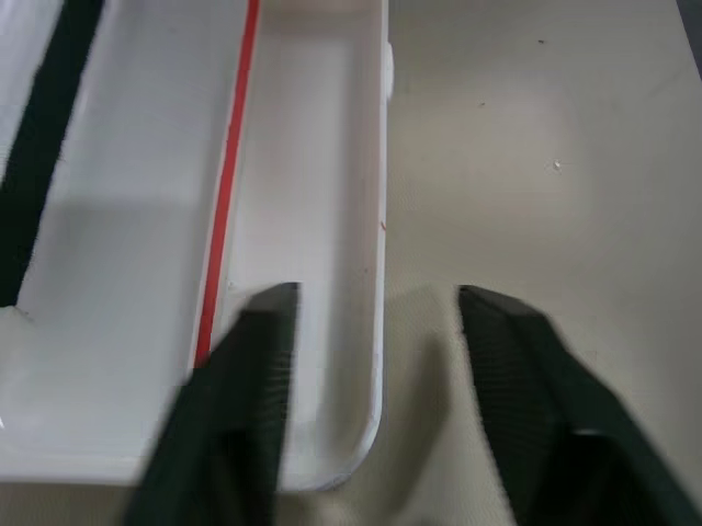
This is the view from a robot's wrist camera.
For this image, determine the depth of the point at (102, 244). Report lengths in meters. 0.113 m
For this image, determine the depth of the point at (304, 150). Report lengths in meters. 0.125 m
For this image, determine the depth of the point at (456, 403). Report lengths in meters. 0.104 m
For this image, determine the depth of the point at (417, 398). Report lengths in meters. 0.104 m
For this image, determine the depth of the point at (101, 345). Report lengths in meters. 0.104 m
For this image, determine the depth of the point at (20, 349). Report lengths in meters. 0.108 m
